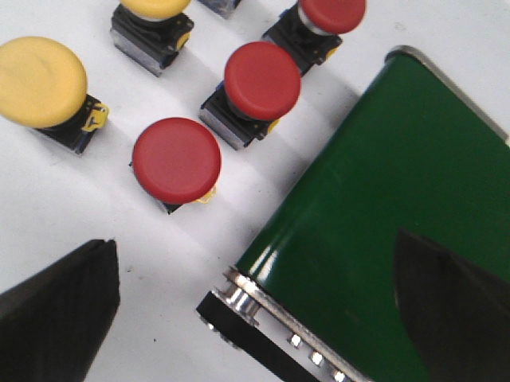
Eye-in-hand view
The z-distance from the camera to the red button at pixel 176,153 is 0.170 m.
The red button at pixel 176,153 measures 0.037 m across.
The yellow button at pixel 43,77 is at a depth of 0.160 m.
